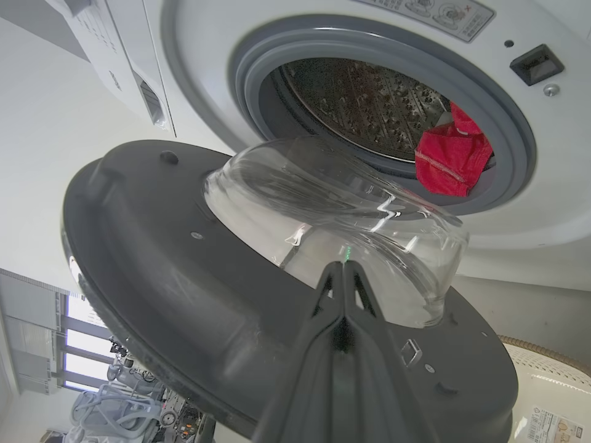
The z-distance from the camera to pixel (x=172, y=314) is 6 inches.
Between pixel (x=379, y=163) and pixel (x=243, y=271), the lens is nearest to pixel (x=243, y=271).
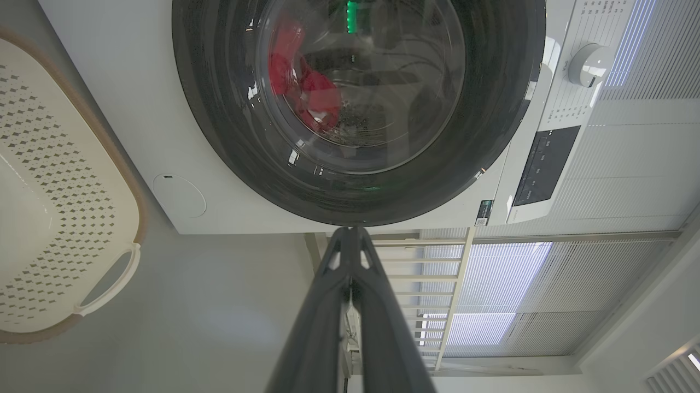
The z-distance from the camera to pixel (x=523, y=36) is 12 inches.
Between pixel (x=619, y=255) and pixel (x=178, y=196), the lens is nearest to pixel (x=178, y=196).
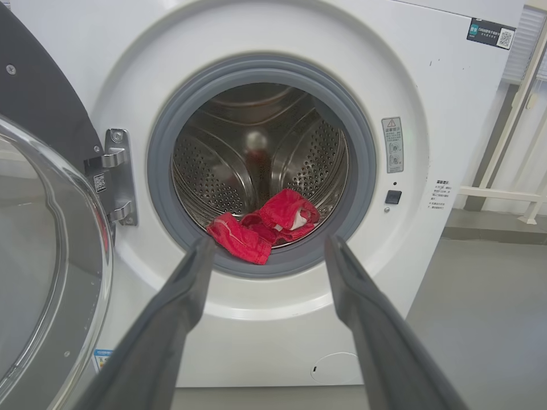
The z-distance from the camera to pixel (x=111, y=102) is 13 inches.
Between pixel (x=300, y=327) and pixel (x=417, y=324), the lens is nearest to pixel (x=300, y=327).
